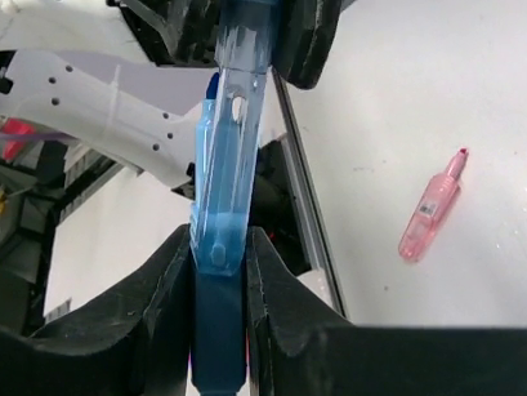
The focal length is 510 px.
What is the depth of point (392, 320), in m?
0.455
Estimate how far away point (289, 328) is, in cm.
7.5
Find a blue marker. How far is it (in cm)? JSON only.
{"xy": [248, 34], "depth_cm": 10.8}
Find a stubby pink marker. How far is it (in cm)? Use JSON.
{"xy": [442, 191], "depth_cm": 46.3}
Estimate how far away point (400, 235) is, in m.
0.488
